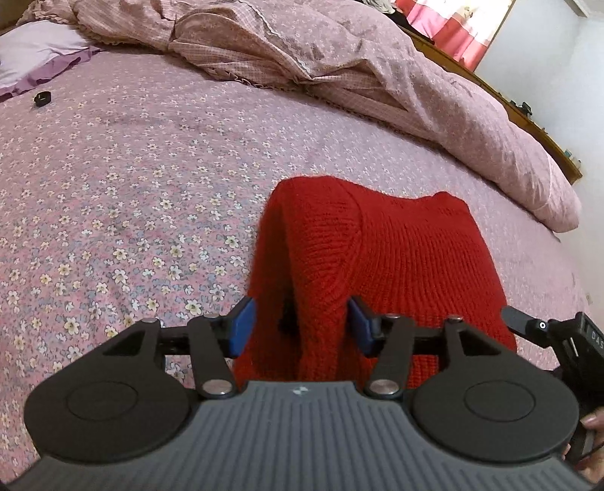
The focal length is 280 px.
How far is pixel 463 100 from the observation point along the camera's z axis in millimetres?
529

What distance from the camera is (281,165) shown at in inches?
13.53

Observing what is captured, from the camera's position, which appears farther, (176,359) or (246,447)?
(176,359)

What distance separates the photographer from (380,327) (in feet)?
0.343

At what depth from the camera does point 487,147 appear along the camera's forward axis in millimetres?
568

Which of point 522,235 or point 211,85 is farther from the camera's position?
point 522,235

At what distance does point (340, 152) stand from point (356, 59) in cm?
21.1

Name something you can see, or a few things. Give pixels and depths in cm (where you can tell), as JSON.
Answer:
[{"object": "flowered bed sheet", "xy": [113, 188], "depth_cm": 22.2}, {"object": "red knitted garment", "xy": [396, 257]}, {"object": "rumpled pink duvet", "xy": [339, 56], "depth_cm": 48.4}, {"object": "purple pillow", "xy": [34, 52]}]

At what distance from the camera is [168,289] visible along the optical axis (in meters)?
0.186

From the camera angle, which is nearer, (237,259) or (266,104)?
(237,259)

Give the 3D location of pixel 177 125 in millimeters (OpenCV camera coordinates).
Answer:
(-161, -145, 323)

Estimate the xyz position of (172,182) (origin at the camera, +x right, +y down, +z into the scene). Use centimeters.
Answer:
(-12.8, -5.4, 25.6)

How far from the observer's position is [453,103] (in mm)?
522

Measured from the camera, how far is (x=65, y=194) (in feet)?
0.635

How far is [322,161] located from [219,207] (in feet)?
0.613

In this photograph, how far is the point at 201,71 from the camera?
469 mm

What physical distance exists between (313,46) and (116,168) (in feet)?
1.528

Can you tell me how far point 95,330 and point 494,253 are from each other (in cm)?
55.8
